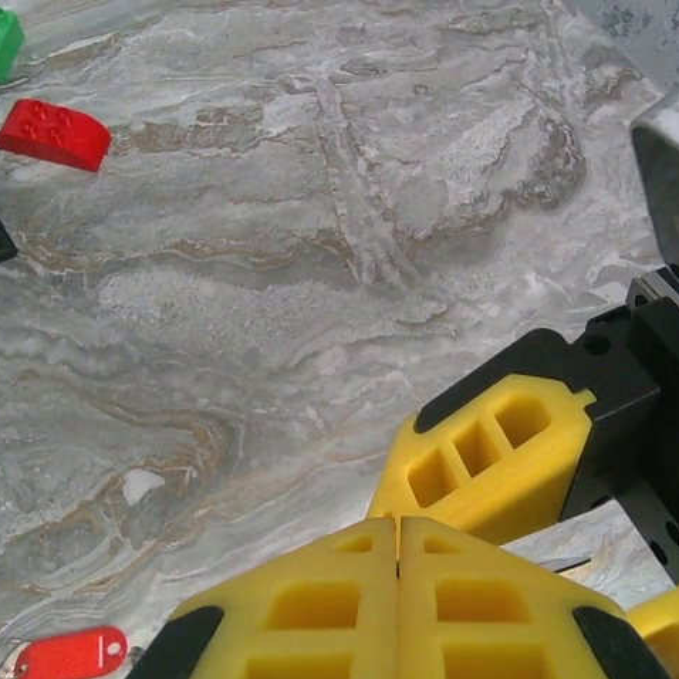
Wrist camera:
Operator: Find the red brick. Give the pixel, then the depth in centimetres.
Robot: (54, 132), 35.5 centimetres
